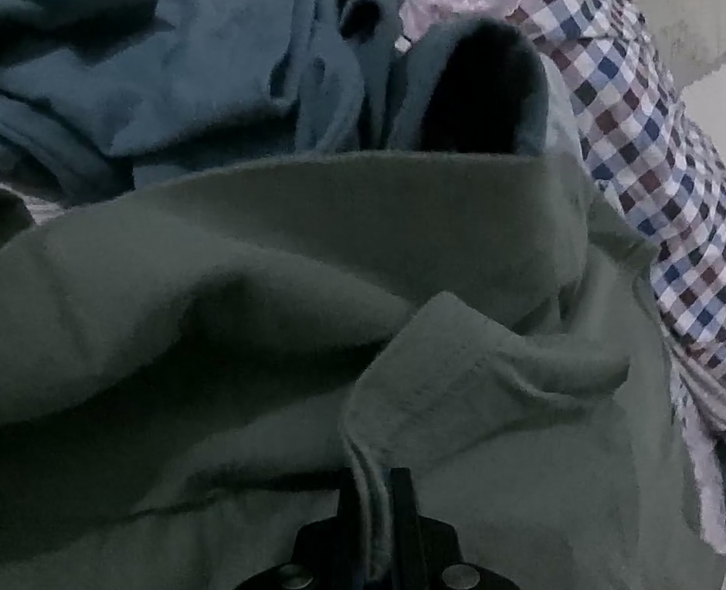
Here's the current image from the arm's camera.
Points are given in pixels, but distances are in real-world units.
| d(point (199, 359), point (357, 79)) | 7.5 cm |
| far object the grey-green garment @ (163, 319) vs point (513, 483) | Point (513, 483) |
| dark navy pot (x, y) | No dark navy pot in view |
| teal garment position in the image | (124, 58) |
